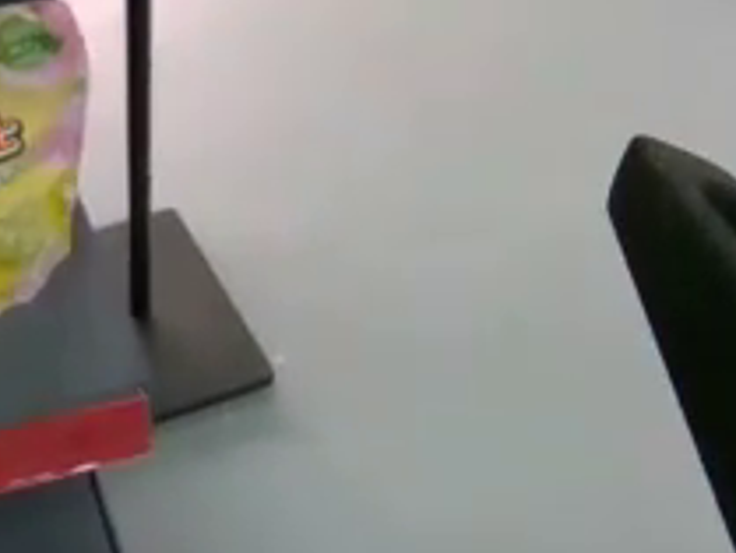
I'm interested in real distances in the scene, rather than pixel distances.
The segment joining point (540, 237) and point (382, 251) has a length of 0.7 ft.
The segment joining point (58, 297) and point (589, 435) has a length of 2.6 ft.
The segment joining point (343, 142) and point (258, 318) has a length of 1.1 ft.
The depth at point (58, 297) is 2.5 ft.
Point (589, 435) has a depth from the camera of 4.6 ft.
